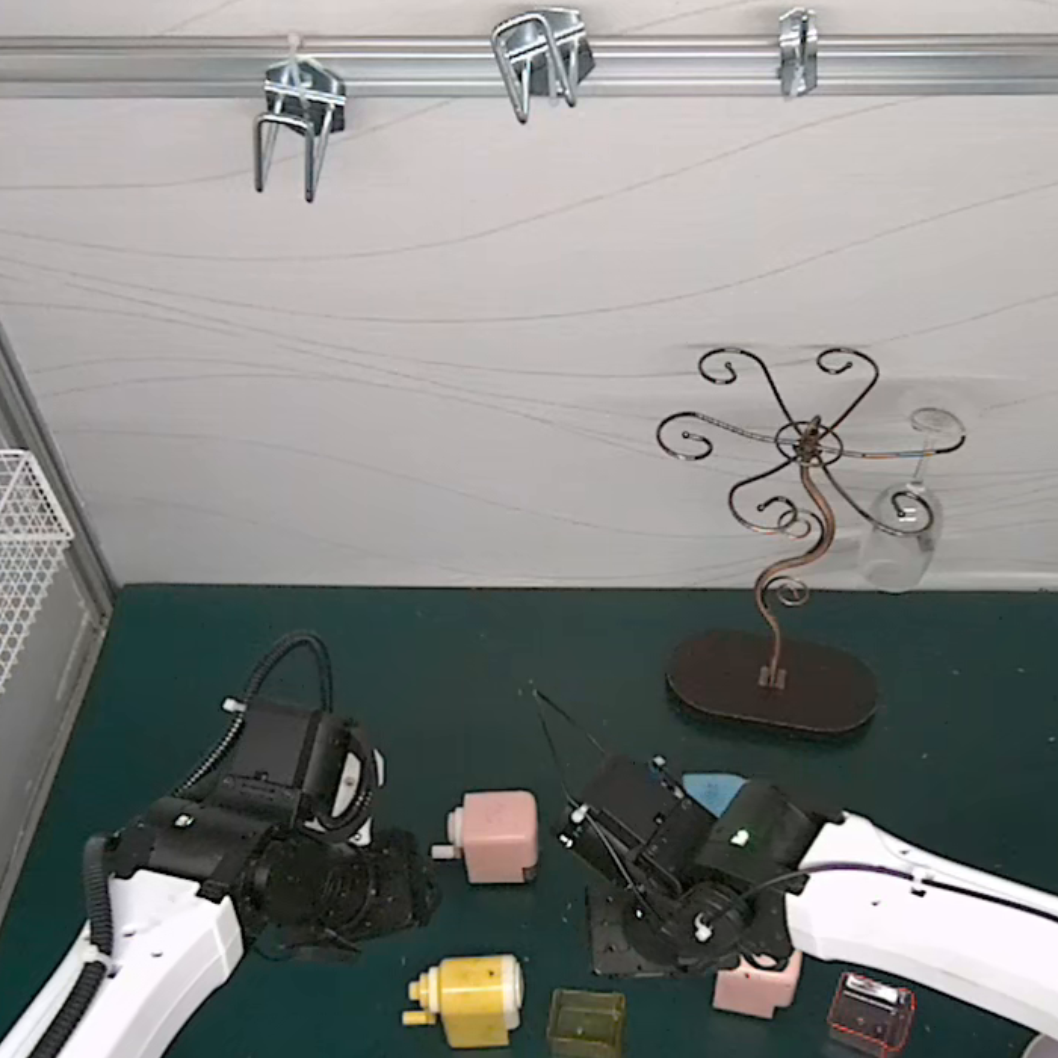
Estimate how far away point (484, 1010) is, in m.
0.857
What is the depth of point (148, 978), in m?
0.502
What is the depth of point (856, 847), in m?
0.562
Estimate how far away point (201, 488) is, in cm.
115.8
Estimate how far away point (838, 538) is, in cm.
97.9
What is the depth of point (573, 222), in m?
0.941
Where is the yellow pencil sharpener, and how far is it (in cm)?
(476, 1001), 85.6 cm
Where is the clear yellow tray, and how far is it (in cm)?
(588, 1028), 91.6 cm
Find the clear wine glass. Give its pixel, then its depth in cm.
(894, 553), 102.8 cm
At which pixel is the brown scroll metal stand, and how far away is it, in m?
(768, 679), 1.136 m
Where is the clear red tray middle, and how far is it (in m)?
(866, 1016), 0.916 m
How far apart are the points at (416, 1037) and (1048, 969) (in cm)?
56.4
